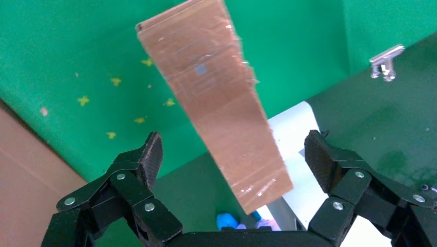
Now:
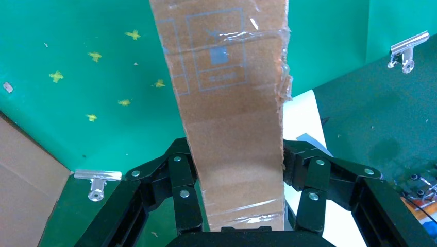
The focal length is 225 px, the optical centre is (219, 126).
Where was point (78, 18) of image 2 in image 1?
[103, 52]
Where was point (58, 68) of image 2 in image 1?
[86, 93]
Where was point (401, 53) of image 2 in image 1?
[381, 64]
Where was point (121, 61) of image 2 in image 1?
[137, 85]
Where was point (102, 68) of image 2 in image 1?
[122, 91]
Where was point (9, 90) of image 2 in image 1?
[44, 113]
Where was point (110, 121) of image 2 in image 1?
[127, 137]
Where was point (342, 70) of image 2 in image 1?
[329, 81]
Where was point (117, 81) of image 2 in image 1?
[133, 101]
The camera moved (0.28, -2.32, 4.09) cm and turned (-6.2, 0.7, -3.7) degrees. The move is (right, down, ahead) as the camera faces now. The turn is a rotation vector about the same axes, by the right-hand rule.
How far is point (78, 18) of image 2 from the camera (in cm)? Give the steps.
Match in image 1: (103, 52)
Lens distortion: small
Corrected for the turn = (103, 52) rotated by (6.2, -0.7, 3.7) degrees = (100, 15)
Disparity in x = 100 - 78 = 22 px
Pixels from centre = 100 - 219 = -119 px
Depth = (focal length * move right - pixels from centre * move ahead) / disparity = (225 * 0.28 - (-119) * 4.09) / 22 = (63 - (-486.71)) / 22 = 549.71 / 22 = 25.0 cm
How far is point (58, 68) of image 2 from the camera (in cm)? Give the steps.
Match in image 1: (86, 93)
Lens distortion: small
Corrected for the turn = (86, 93) rotated by (6.2, -0.7, 3.7) degrees = (82, 58)
Disparity in x = 82 - 58 = 24 px
Pixels from centre = 82 - 219 = -137 px
Depth = (focal length * move right - pixels from centre * move ahead) / disparity = (225 * 0.28 - (-137) * 4.09) / 24 = (63 - (-560.33)) / 24 = 623.33 / 24 = 26.0 cm
